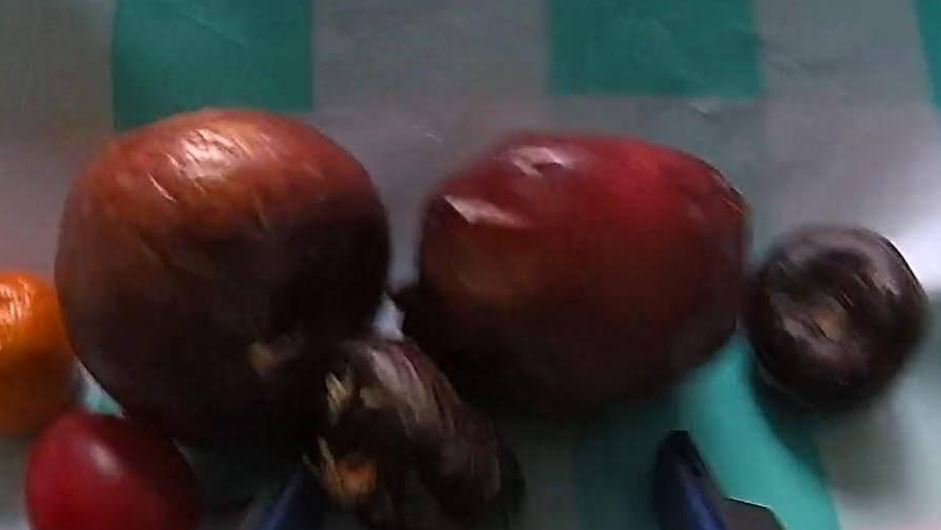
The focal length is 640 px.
the dark wrinkled fruit near [420, 456] span across:
3.4 cm
Euclidean the small dark purple round fruit near [837, 315]–the dark wrinkled fruit near [420, 456]:
8.7 cm
the large red wrinkled fruit near [582, 279] grip opening:
5.6 cm
the small dark purple round fruit near [837, 315] or the dark wrinkled fruit near [420, 456] in front:
the dark wrinkled fruit
